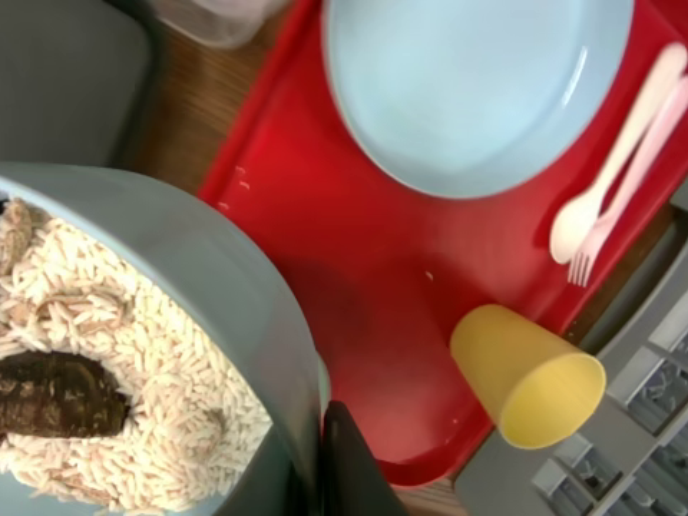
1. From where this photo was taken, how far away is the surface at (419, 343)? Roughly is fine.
36 centimetres
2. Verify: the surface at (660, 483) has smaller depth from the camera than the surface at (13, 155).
no
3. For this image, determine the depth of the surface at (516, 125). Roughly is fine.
31 centimetres
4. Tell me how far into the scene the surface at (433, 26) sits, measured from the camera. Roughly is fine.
27 centimetres
